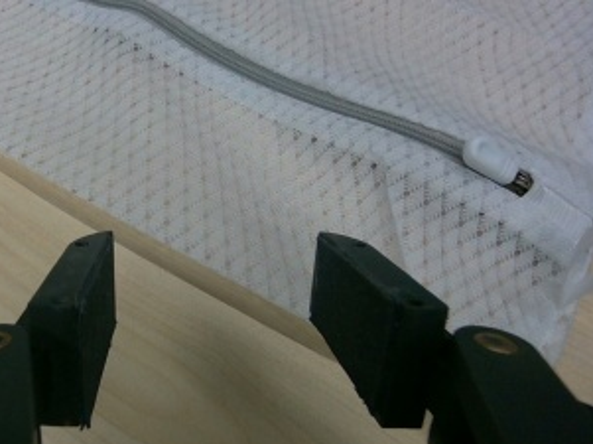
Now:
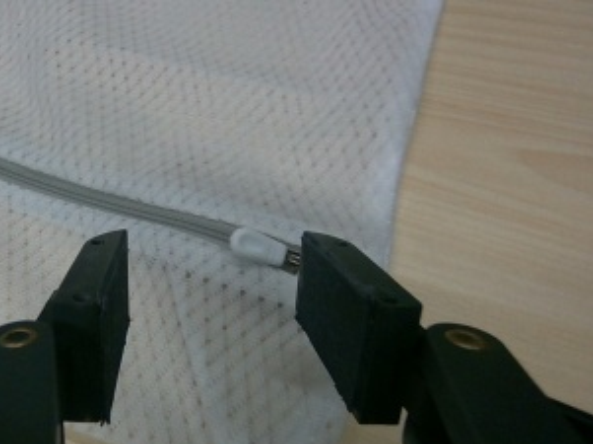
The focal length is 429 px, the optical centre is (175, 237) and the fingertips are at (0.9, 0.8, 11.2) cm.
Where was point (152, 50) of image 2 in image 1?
out of view
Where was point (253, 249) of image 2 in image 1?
[490, 159]
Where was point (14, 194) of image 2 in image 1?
[202, 66]
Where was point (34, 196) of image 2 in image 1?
[223, 72]
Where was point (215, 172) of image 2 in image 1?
[419, 88]
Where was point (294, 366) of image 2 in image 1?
[509, 285]
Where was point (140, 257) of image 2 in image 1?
[346, 151]
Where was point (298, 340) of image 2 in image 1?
[513, 261]
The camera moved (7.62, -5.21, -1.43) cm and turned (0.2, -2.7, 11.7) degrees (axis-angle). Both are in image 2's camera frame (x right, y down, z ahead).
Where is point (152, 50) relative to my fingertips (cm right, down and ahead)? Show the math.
In image 1: out of view, so can't triangulate
Estimated depth: about 20.9 cm
Right of the camera = (x - centre x) * depth / focal length = (152 - 175) * 20.9 / 429 = -1.1 cm
Down from the camera = (y - centre y) * depth / focal length = (50 - 237) * 20.9 / 429 = -9.1 cm
Offset = (right, down, depth) - fingertips = (-1.1, -9.1, 20.9) - (0.9, 0.8, 11.2) = (-2.0, -9.9, 9.7) cm
Between the fingers? no
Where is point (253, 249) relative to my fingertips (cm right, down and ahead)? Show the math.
In image 1: (490, 159)
Lens distortion: small
Without the rotation = (490, 159) rotated by (-0.2, 2.7, -11.7) degrees = (498, 91)
Parallax in x = 498 - 253 = 245 px
Pixels from centre = 498 - 175 = 323 px
Depth = (focal length * move right - pixels from centre * move ahead) / parallax = (429 * 7.62 - 323 * (-1.43)) / 245 = (3268.98 - (-461.89)) / 245 = 3730.87 / 245 = 15.2 cm
Right of the camera = (x - centre x) * depth / focal length = (253 - 175) * 15.2 / 429 = 2.8 cm
Down from the camera = (y - centre y) * depth / focal length = (249 - 237) * 15.2 / 429 = 0.4 cm
Offset = (right, down, depth) - fingertips = (2.8, 0.4, 15.2) - (0.9, 0.8, 11.2) = (1.9, -0.4, 4.0) cm
Between the fingers? no
